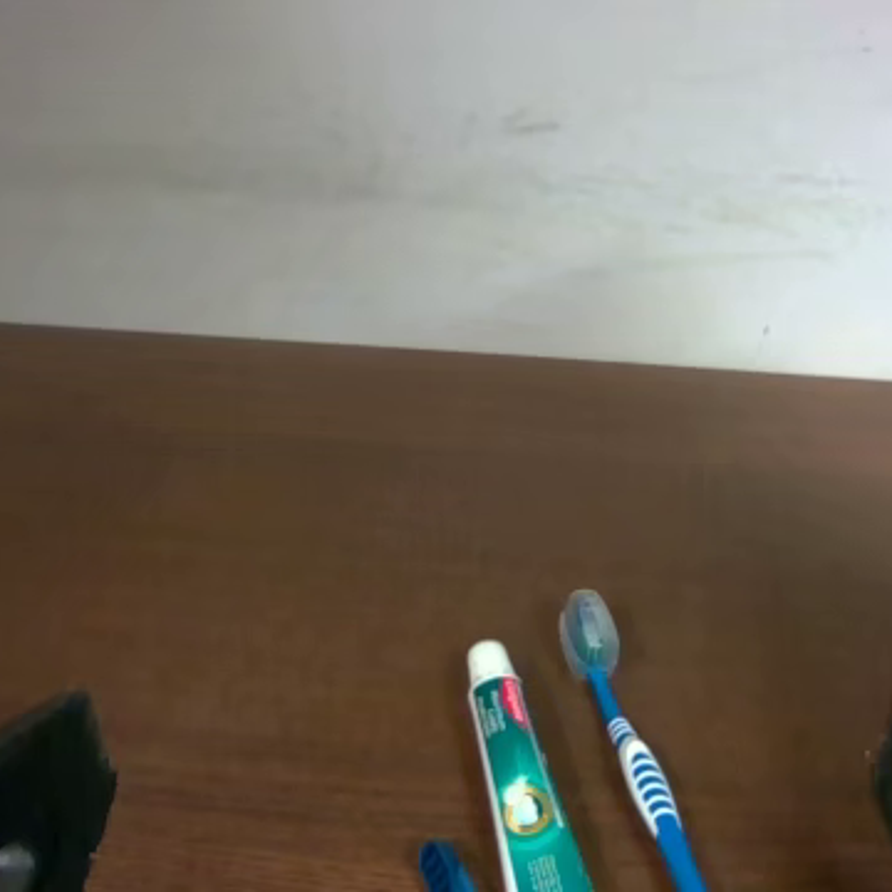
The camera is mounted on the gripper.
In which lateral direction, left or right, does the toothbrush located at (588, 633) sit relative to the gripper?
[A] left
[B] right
B
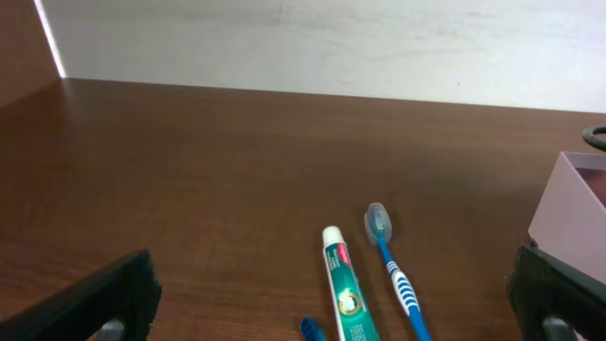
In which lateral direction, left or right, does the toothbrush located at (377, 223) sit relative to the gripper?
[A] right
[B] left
A
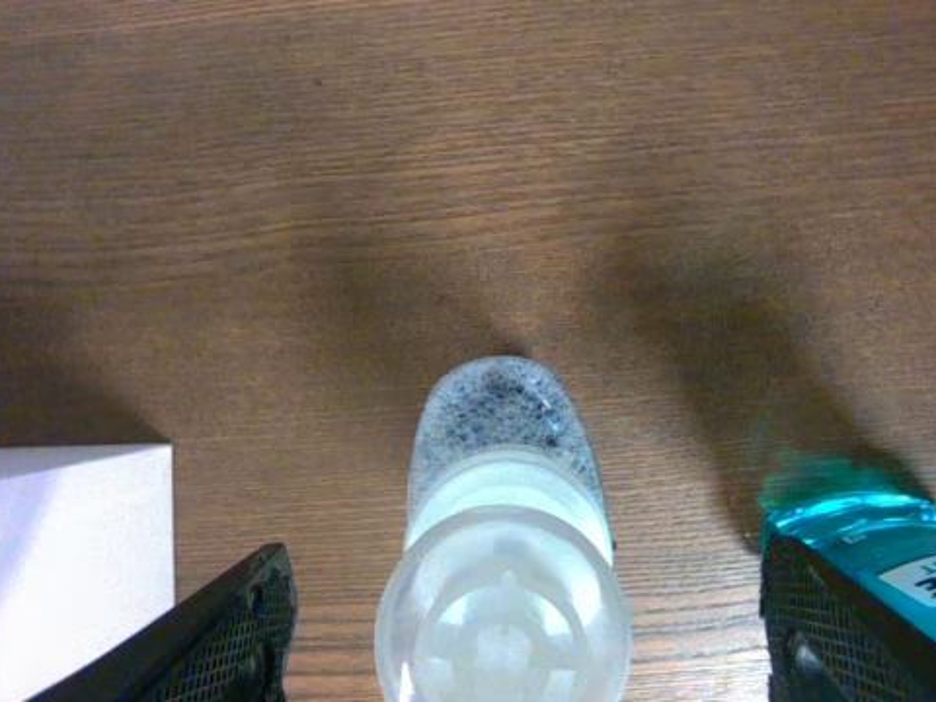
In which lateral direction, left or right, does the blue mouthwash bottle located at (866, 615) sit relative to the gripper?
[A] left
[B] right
B
